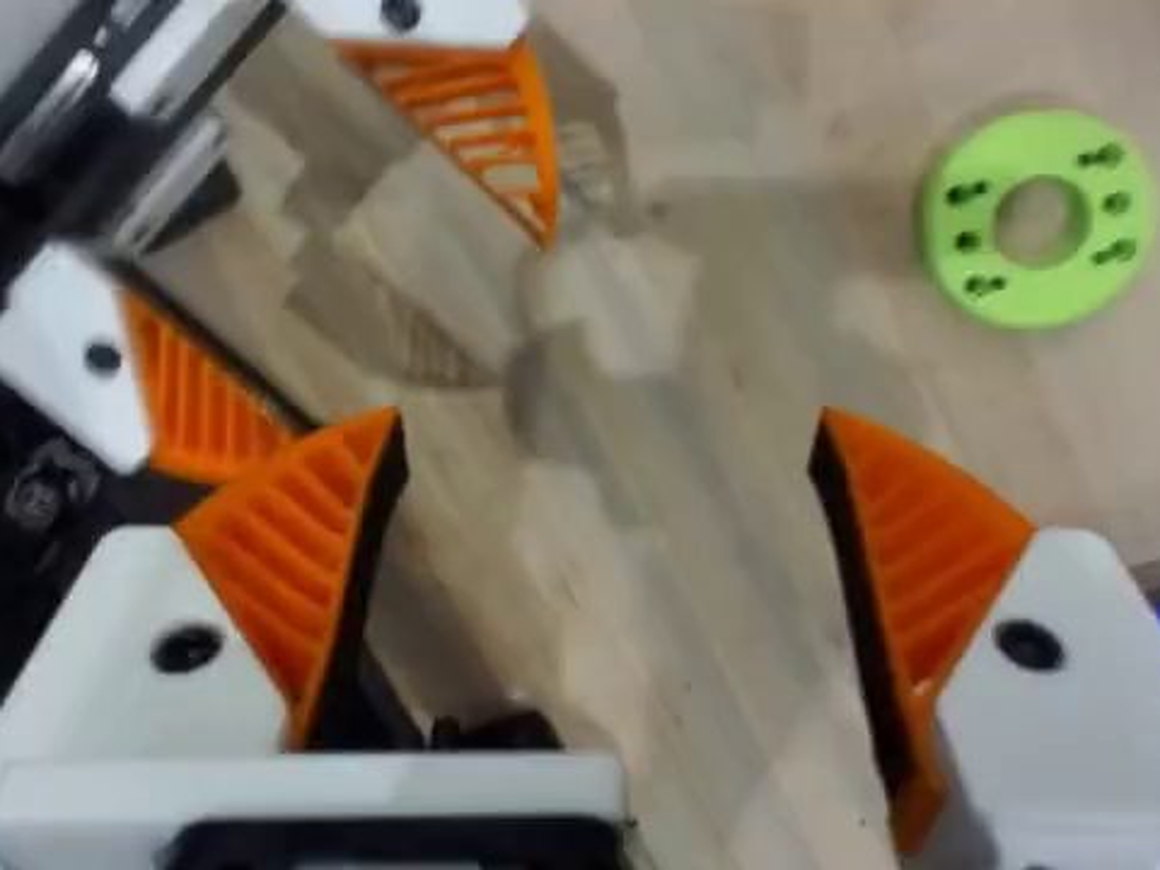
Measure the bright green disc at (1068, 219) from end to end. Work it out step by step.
Actual size ≈ 8.9 cm
Edge pixels: (921, 219), (1156, 219)
Size in pixels = 1156 - 921 = 235 px
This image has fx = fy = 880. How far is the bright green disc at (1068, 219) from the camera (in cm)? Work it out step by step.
Depth = focal length · actual size / size in pixels = 880 · 8.9 / 235 = 33.3 cm
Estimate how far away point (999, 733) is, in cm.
11.3
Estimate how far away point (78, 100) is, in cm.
23.1
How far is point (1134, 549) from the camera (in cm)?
39.3
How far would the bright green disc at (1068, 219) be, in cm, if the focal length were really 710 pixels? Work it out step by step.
Depth = focal length · actual size / size in pixels = 710 · 8.9 / 235 = 26.9 cm
